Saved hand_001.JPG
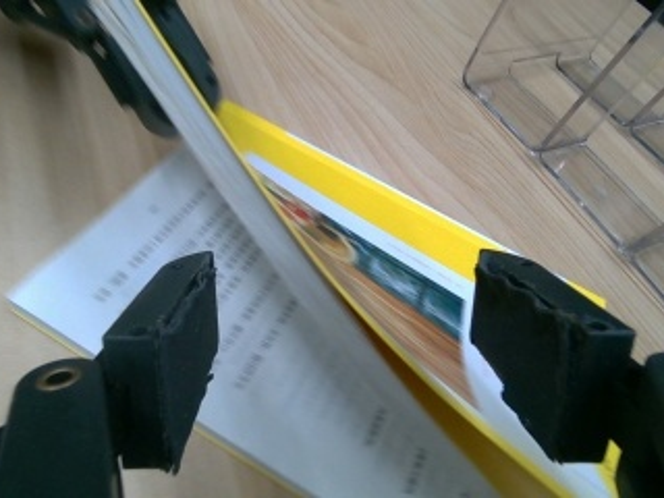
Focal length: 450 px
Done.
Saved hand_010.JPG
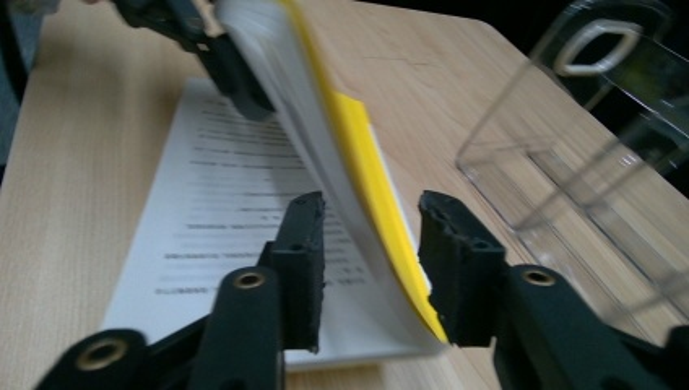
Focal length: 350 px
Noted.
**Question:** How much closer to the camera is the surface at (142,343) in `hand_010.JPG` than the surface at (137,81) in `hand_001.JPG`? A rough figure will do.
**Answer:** 4 in

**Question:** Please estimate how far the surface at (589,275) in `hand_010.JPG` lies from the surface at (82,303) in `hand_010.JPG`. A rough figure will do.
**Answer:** 13 in

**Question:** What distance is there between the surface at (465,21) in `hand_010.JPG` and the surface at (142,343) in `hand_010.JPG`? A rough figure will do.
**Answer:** 25 in

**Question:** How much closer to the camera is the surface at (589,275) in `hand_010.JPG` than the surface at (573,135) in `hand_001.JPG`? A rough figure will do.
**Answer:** 2 in

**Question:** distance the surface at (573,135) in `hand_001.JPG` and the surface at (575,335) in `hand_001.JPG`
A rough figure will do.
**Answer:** 11 in

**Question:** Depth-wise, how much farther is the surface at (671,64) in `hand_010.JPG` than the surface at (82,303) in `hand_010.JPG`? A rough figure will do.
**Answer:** 4 in

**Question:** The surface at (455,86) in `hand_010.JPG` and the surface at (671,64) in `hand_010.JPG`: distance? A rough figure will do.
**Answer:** 7 in

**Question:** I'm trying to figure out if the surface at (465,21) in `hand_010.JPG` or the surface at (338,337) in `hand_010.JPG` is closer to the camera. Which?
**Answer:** the surface at (338,337) in `hand_010.JPG`

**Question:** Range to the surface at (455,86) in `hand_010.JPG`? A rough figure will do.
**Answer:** 16 in

